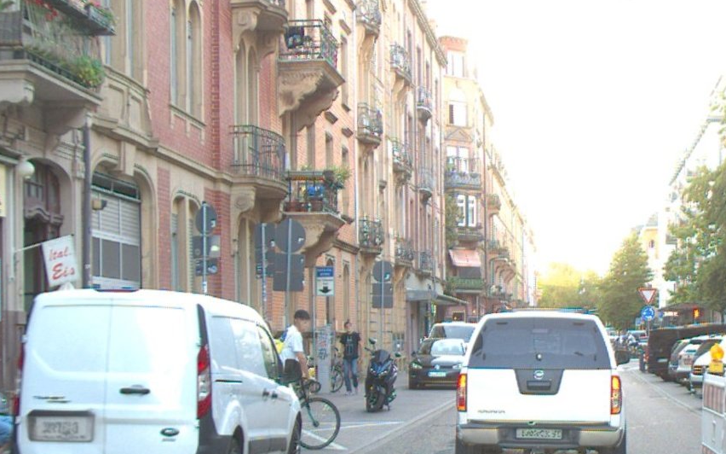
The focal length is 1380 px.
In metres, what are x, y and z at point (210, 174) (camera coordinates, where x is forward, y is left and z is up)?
(27.24, 2.93, 0.96)

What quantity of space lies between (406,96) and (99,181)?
117 feet

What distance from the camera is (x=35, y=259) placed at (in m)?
20.1

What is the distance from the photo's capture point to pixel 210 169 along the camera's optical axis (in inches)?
1072

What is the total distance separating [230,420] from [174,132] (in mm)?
14089

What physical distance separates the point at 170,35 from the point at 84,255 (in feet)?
20.9

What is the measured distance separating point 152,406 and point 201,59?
16.6 metres

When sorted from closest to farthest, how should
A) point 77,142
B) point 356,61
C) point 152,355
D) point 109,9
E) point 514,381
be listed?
1. point 152,355
2. point 514,381
3. point 77,142
4. point 109,9
5. point 356,61

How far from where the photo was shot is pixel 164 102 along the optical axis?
24.6 m

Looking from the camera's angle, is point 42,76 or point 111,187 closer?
point 42,76

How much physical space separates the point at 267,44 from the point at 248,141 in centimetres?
228

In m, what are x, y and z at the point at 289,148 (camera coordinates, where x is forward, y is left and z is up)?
(34.68, 1.80, 1.86)

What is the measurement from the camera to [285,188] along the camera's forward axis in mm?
29997

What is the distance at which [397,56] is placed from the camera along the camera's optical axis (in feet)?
186

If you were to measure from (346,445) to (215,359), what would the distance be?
7898 millimetres

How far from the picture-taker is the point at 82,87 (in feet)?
62.0

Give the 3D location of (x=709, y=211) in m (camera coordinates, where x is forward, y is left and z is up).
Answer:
(61.26, -15.62, 0.72)

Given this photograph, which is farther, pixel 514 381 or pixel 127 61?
pixel 127 61

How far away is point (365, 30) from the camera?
46.3 metres

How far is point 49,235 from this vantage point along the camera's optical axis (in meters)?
19.8

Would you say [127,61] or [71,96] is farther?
[127,61]

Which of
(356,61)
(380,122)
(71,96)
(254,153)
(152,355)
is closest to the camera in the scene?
(152,355)

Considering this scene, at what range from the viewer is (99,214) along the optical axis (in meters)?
21.9
